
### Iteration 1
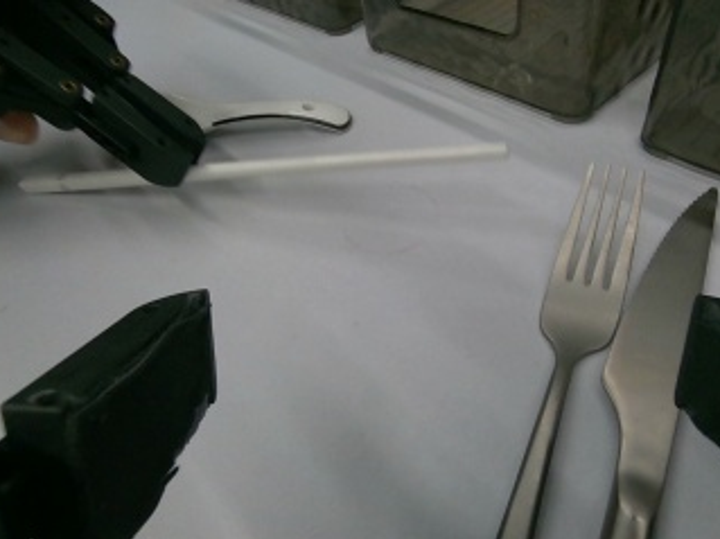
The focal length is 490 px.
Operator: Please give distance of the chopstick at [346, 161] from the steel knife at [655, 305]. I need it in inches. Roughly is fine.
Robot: about 6 inches
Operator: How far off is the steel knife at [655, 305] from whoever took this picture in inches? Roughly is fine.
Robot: about 6 inches
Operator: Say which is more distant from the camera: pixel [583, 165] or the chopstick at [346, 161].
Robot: the chopstick at [346, 161]

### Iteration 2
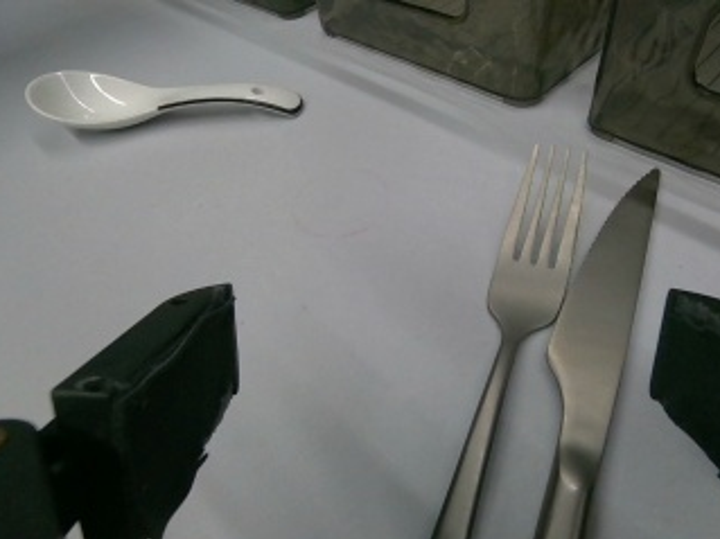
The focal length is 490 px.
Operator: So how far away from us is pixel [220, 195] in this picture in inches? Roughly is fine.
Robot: about 8 inches

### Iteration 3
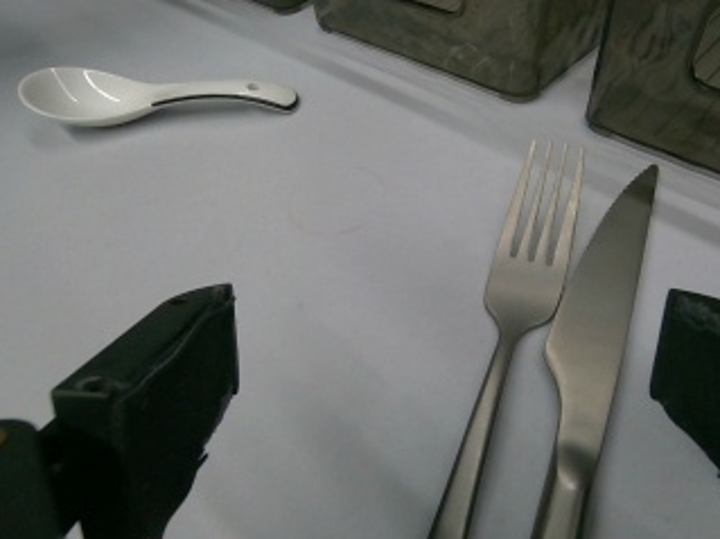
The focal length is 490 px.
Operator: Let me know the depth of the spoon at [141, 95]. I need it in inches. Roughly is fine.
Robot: about 10 inches
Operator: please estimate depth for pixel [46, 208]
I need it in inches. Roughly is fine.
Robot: about 9 inches
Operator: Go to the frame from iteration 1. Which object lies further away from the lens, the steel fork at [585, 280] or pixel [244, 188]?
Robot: pixel [244, 188]
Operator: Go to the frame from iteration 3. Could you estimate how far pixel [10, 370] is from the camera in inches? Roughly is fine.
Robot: about 7 inches
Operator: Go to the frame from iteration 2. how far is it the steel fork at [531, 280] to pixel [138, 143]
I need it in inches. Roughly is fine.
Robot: about 8 inches
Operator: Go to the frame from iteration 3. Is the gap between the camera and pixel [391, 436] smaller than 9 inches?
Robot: yes
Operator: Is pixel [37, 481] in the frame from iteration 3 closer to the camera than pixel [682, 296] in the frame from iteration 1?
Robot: yes
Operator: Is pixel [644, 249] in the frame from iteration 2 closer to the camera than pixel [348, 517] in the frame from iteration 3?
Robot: no
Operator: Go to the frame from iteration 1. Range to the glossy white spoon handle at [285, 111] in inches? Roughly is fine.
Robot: about 10 inches
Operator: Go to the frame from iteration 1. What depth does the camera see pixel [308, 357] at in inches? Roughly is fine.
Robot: about 6 inches
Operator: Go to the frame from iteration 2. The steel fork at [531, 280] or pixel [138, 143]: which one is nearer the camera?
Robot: the steel fork at [531, 280]
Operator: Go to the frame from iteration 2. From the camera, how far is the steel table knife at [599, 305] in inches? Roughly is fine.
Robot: about 6 inches
